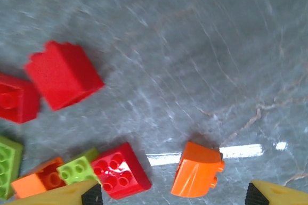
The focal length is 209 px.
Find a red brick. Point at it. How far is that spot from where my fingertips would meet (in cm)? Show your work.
Where the fingertips would meet: at (173, 189), depth ≈ 9.3 cm
Red brick: at (120, 170), depth ≈ 17.1 cm
Ahead = object depth - fingertip depth = 17.1 - 9.3 = 7.8 cm
Right of the fingertips ≈ -4.4 cm
Down from the fingertips ≈ 1.4 cm
Distance = √(ahead² + right² + down²) = √(7.8² + (-4.4)² + 1.4²) = 9.1 cm
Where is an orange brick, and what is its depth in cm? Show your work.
Location: (196, 169)
Edge pixels: (190, 196), (207, 147)
Apparent size = √((207 - 190)² + (196 - 147)²) = 52 px
Physical size ≈ 4.0 cm
Distance = focal length × physical size / apparent size = 209 × 4.0 / 52 = 16.1 cm
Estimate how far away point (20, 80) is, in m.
0.174
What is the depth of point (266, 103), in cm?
15.7
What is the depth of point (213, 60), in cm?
15.6
